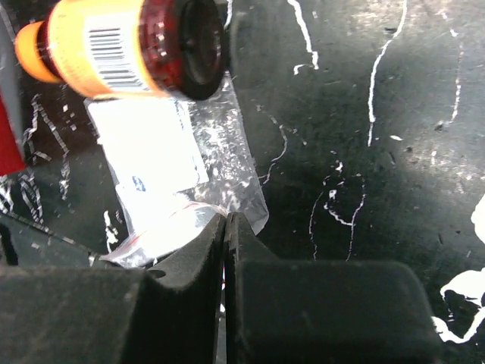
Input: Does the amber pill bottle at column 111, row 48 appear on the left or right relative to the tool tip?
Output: left
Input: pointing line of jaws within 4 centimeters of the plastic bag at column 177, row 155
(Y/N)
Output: Y
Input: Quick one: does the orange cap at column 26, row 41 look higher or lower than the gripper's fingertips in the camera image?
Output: higher
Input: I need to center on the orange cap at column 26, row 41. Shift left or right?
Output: left
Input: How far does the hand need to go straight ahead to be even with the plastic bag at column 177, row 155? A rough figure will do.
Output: 4 centimeters
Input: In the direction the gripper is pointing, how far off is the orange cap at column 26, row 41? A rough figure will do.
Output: 6 centimeters
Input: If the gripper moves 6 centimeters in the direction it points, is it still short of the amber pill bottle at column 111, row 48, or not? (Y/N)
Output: N
